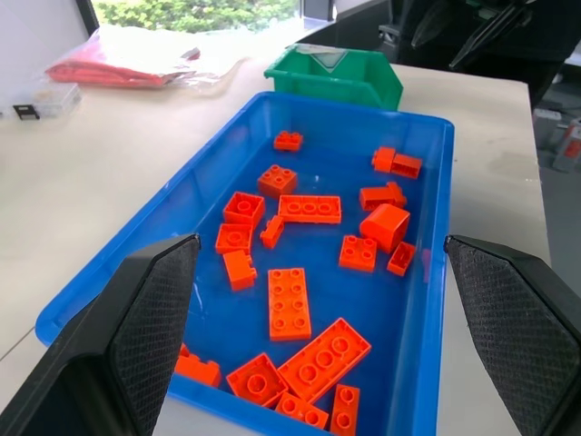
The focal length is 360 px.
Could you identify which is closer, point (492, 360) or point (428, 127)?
point (492, 360)

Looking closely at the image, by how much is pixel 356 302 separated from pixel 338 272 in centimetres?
3.1

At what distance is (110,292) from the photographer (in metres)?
0.066

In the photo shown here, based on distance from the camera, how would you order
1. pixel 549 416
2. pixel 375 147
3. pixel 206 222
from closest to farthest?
pixel 549 416 < pixel 206 222 < pixel 375 147

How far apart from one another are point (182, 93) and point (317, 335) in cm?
47.5

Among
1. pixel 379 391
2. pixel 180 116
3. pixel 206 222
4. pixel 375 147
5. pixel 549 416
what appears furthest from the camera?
pixel 180 116

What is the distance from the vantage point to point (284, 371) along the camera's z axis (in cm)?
22.5

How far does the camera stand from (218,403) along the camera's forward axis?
6.92 inches

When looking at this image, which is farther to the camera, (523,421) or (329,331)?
(329,331)

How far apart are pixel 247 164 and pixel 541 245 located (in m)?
0.305

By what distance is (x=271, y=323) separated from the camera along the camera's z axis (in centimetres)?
25.3

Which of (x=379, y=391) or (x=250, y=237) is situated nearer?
(x=379, y=391)

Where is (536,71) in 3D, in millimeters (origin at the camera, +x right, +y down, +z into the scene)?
(535, -329, 766)

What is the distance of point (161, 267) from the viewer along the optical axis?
0.244 feet

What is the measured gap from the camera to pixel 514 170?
0.420m

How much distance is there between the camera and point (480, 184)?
394 mm

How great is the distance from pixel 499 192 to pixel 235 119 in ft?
0.968

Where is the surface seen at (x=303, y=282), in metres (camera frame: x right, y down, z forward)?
(0.011, 0.047, 0.278)

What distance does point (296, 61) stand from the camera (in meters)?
0.517

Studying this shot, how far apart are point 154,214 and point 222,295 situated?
0.267 ft

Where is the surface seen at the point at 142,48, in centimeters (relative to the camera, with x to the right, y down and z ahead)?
(-26.3, -31.0, 63.2)

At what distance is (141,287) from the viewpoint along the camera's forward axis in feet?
0.220
